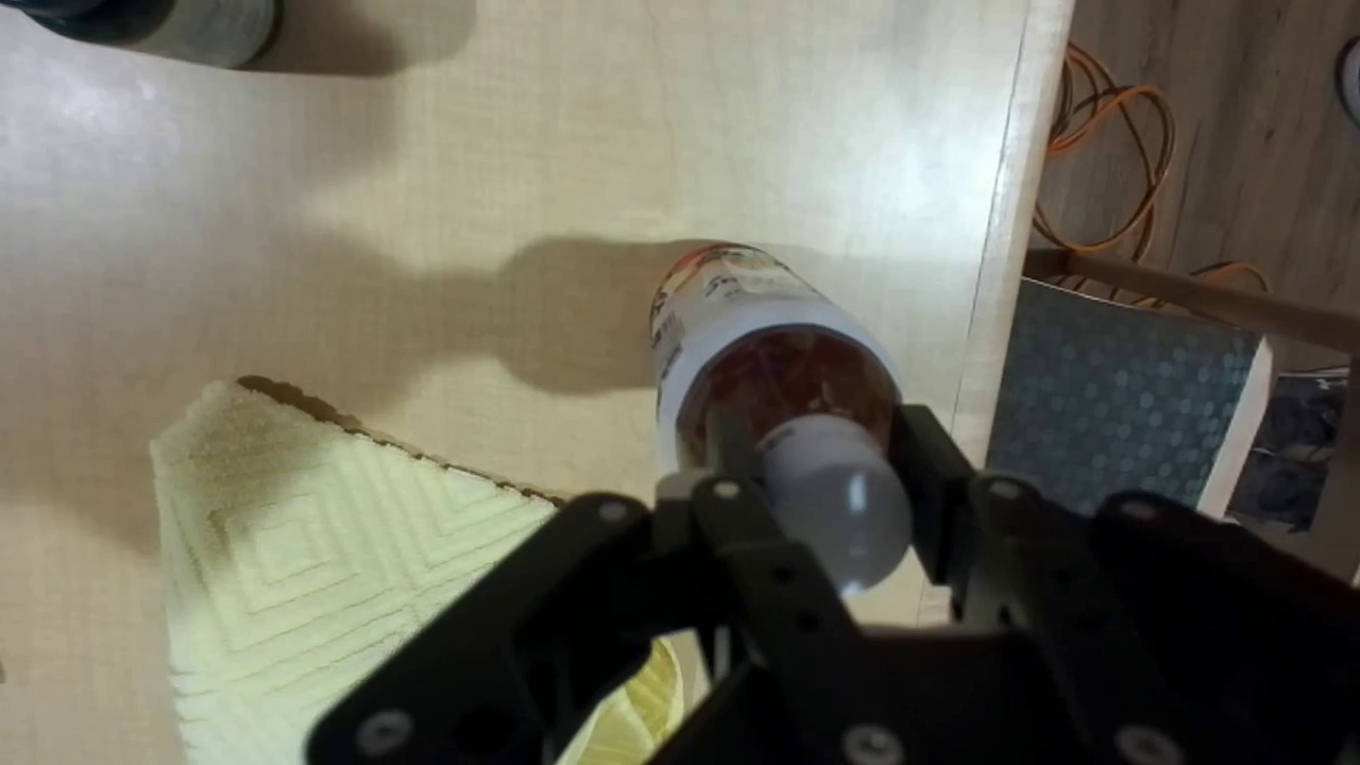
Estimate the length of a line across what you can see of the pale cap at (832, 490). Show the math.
True size ≈ 3.7 cm
Edge pixels: (786, 421), (888, 575)
Size in pixels = sqrt((888 - 786)^2 + (575 - 421)^2) = 185 px
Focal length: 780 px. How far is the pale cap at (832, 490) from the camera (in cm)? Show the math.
Depth = focal length * true size / size in pixels = 780 * 3.7 / 185 = 15.6 cm
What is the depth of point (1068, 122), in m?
1.120
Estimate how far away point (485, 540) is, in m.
0.350
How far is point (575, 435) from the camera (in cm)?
36.2
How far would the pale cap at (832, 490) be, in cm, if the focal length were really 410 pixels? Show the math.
Depth = focal length * true size / size in pixels = 410 * 3.7 / 185 = 8.2 cm
